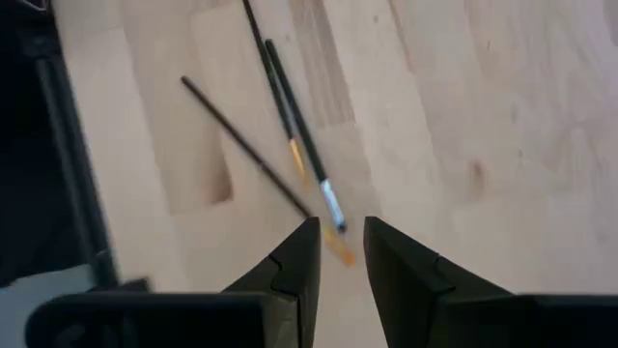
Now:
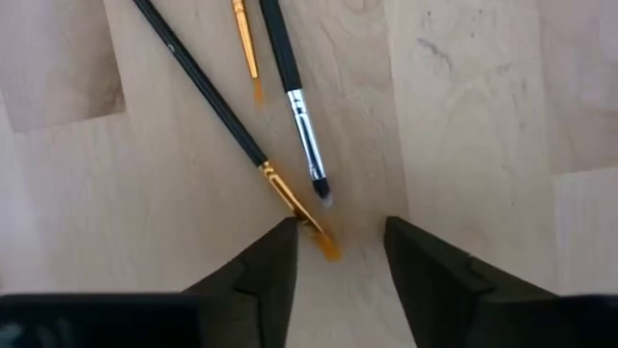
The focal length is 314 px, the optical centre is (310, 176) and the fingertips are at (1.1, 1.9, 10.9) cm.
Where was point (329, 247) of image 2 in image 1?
[347, 259]
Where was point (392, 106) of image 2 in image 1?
[371, 183]
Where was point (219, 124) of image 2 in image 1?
[286, 203]
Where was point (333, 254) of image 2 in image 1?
[350, 262]
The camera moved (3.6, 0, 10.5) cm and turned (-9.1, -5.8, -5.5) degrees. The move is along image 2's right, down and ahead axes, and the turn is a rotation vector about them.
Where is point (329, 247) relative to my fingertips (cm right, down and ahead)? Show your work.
Same point in image 1: (347, 259)
Lens distortion: small
Without the rotation = (347, 259) rotated by (9.1, 5.8, 5.5) degrees = (372, 213)
Parallax in x = 372 - 329 = 43 px
Pixels from centre = 372 - 310 = 62 px
Depth = (focal length × move right - pixels from centre × move ahead) / parallax = (314 × 3.6 - 62 × 10.5) / 43 = (1130.4 - 651) / 43 = 479.4 / 43 = 11.1 cm
Right of the camera = (x - centre x) × depth / focal length = (329 - 310) × 11.1 / 314 = 0.7 cm
Down from the camera = (y - centre y) × depth / focal length = (247 - 176) × 11.1 / 314 = 2.5 cm
Offset = (right, down, depth) - fingertips = (0.7, 2.5, 11.1) - (1.1, 1.9, 10.9) = (-0.4, 0.6, 0.2) cm
Between the fingers? yes
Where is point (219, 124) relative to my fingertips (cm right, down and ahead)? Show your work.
Same point in image 1: (286, 203)
Lens distortion: small
Without the rotation = (286, 203) rotated by (9.1, 5.8, 5.5) degrees = (318, 152)
Parallax in x = 318 - 219 = 99 px
Pixels from centre = 318 - 310 = 8 px
Depth = (focal length × move right - pixels from centre × move ahead) / parallax = (314 × 3.6 - 8 × 10.5) / 99 = (1130.4 - 84) / 99 = 1046.4 / 99 = 10.6 cm
Right of the camera = (x - centre x) × depth / focal length = (219 - 310) × 10.6 / 314 = -3.1 cm
Down from the camera = (y - centre y) × depth / focal length = (124 - 176) × 10.6 / 314 = -1.8 cm
Offset = (right, down, depth) - fingertips = (-3.1, -1.8, 10.6) - (1.1, 1.9, 10.9) = (-4.2, -3.7, -0.3) cm
Between the fingers? no
